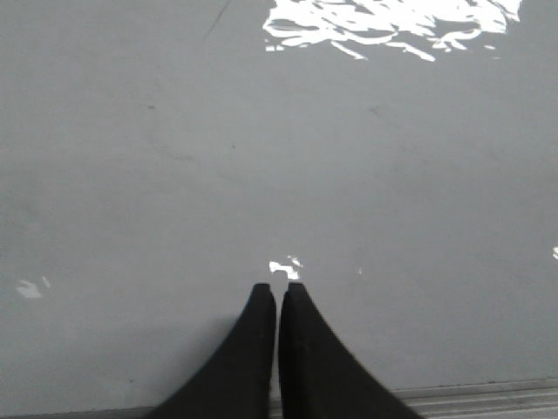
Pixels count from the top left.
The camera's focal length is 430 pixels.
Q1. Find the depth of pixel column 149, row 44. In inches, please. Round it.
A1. 6

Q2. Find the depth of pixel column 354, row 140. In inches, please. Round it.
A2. 6

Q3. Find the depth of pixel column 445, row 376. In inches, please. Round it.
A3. 6

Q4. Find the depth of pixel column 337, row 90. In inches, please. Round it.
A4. 6

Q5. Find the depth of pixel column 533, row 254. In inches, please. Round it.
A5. 6

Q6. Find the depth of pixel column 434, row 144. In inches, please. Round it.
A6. 6

